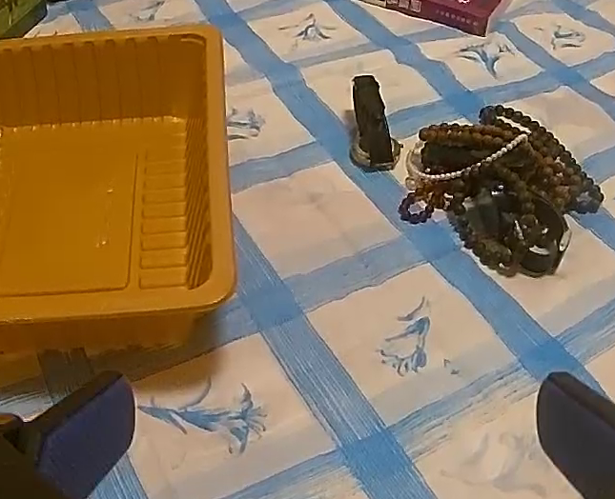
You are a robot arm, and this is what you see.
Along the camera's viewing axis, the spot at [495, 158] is 45 centimetres out.
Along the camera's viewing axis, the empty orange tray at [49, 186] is 47 centimetres out.
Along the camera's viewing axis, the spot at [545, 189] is 45 centimetres out.
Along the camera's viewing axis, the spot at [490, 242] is 44 centimetres out.
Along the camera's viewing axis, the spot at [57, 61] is 50 centimetres out.
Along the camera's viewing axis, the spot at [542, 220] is 44 centimetres out.
